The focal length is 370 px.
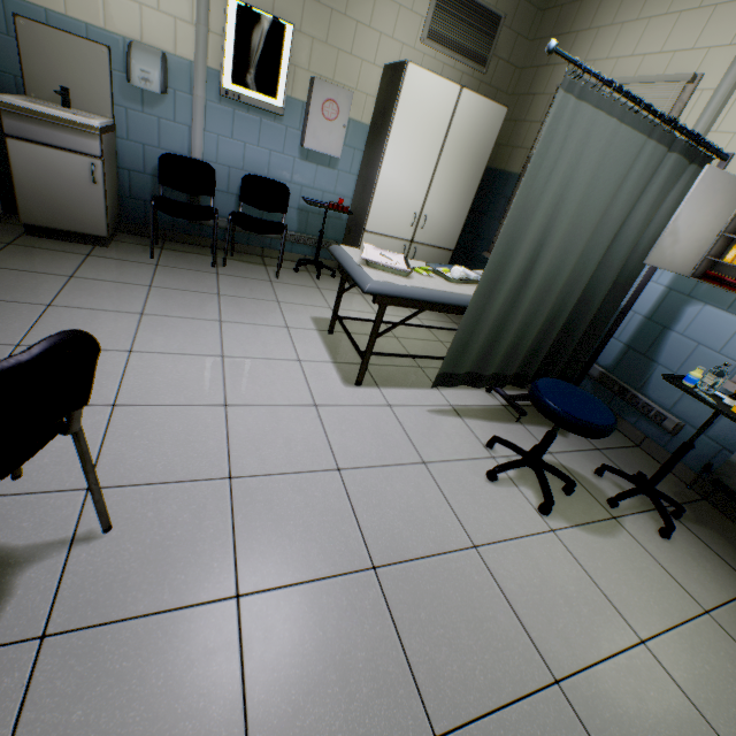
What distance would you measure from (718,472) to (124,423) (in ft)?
11.2

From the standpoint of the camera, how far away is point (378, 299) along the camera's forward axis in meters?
2.17

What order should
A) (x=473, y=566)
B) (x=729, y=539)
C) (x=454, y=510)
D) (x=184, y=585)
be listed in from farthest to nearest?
(x=729, y=539) → (x=454, y=510) → (x=473, y=566) → (x=184, y=585)

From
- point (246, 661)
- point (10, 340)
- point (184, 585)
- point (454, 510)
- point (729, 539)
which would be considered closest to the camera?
point (246, 661)

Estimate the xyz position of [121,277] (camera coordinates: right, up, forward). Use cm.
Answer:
(-194, 71, 290)

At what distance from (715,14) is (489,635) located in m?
4.14

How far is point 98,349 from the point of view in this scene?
86 cm

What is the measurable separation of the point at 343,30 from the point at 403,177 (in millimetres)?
1385

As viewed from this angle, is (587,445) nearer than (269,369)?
No

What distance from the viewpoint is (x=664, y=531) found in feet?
6.63

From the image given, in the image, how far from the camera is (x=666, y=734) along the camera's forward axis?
1211 mm

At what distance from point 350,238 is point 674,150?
297cm

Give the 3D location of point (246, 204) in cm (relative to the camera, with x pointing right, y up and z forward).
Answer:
(-125, 169, 379)

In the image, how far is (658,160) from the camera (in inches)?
80.1

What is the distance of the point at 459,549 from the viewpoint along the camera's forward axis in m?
1.61

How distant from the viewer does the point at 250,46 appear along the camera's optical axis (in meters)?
3.22

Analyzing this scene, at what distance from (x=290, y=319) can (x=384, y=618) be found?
2337 mm

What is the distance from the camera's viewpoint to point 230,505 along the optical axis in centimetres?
148

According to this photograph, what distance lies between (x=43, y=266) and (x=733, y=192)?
4631mm

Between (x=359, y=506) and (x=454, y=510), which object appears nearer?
(x=359, y=506)

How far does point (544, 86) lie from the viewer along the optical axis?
3.83 meters

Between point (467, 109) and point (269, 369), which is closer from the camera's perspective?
point (269, 369)

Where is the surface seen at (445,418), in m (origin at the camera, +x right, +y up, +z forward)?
(0.52, -0.33, 2.46)
